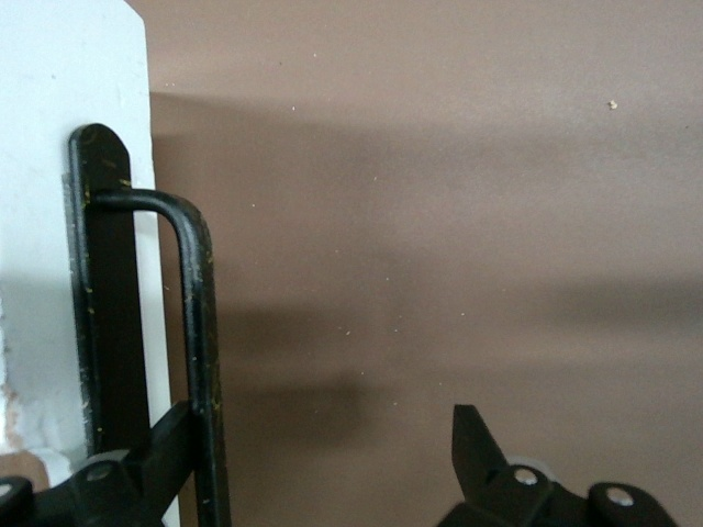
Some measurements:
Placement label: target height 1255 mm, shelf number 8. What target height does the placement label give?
1255 mm

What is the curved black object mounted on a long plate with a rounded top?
It is a black handle.

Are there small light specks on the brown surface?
Yes, there are.

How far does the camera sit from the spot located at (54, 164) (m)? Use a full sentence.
The distance from the camera to the spot located at (54, 164) is 0.137 m.

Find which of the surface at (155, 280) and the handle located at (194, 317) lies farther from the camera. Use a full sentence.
Ranking the surface at (155, 280) and the handle located at (194, 317) by depth, the farther comes out as the surface at (155, 280).

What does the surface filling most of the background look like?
It is a plain brown, slightly shiny surface with soft shadows and small specks.

